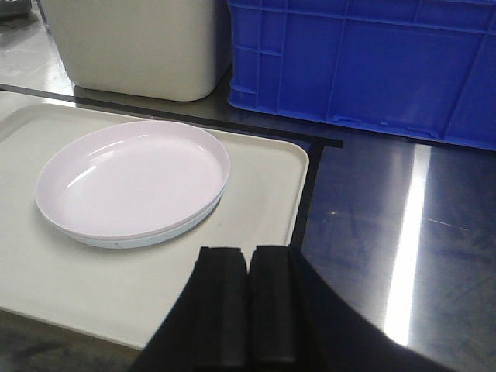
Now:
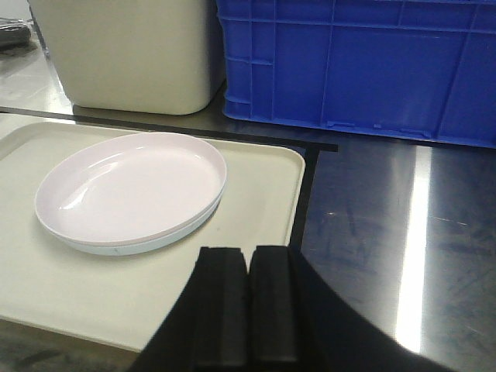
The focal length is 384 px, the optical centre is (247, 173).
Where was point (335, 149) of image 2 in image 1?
[340, 145]
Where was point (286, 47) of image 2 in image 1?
[295, 38]
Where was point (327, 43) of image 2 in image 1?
[338, 37]
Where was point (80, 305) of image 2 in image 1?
[80, 298]
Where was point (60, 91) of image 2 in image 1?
[61, 69]
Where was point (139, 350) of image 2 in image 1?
[139, 348]
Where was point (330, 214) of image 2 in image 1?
[332, 213]
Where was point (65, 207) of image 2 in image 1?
[66, 196]
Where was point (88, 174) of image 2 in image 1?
[89, 161]
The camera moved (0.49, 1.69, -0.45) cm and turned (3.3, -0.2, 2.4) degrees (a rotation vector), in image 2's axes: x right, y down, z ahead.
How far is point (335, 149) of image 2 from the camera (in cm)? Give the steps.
In image 1: (340, 145)
Lens distortion: small
Corrected for the turn = (340, 145) rotated by (-3.3, 0.2, -2.4) degrees = (340, 163)
Parallax in y = 163 - 149 = 14 px
Pixels from centre = 163 - 173 = -10 px
Depth = (focal length * move down - pixels from centre * move ahead) / parallax = (384 * 1.69 - (-10) * (-0.45)) / 14 = (648.96 - 4.5) / 14 = 644.46 / 14 = 46.0 cm
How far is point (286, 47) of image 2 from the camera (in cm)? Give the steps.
In image 1: (295, 38)
Lens distortion: small
Corrected for the turn = (295, 38) rotated by (-3.3, 0.2, -2.4) degrees = (290, 60)
Parallax in y = 60 - 47 = 13 px
Pixels from centre = 60 - 173 = -113 px
Depth = (focal length * move down - pixels from centre * move ahead) / parallax = (384 * 1.69 - (-113) * (-0.45)) / 13 = (648.96 - 50.85) / 13 = 598.11 / 13 = 46.0 cm
